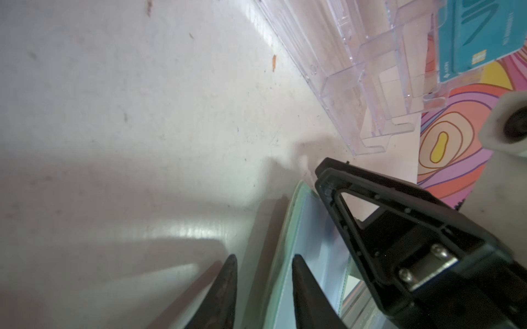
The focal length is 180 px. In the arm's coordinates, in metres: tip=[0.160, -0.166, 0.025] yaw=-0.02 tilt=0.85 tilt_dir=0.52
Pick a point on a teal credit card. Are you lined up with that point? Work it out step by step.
Teal credit card: at (484, 29)
Going straight down, the gripper lands at: (241, 253)
Gap right in the image ≈ 0.166 m
Gap up in the image ≈ 0.145 m
Image right, in the arm's axes = (cos(yaw), sin(yaw)) = (cos(-0.02), sin(-0.02)) = (1.000, -0.020)
Image up, in the arm's axes = (-sin(yaw), cos(yaw)) = (0.020, 1.000)
Move = gap right × image right + gap up × image up = 0.166 × (1.000, -0.020) + 0.145 × (0.020, 1.000) = (0.169, 0.142) m
New position = tip + move = (0.160, -0.166) + (0.169, 0.142) = (0.329, -0.024) m
Distance to move = √(0.169² + 0.142²) = 0.221 m
Lined up (within 0.02 m)? 0.221 ≥ 0.02, so no
